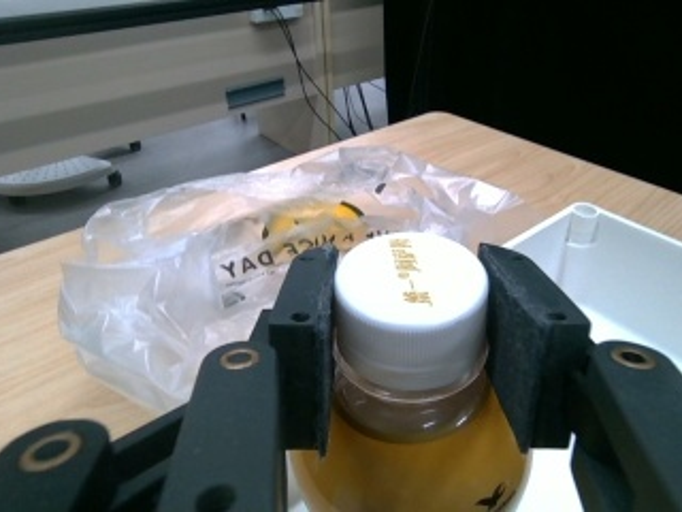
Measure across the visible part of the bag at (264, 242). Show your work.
Real size: about 28.1 cm
Edge pixels: (71, 341), (423, 162)
Size in the image = sqrt((423 - 71)^2 + (341 - 162)^2) = 395 px
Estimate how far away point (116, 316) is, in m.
0.248
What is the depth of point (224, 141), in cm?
212.0
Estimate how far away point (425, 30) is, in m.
1.408
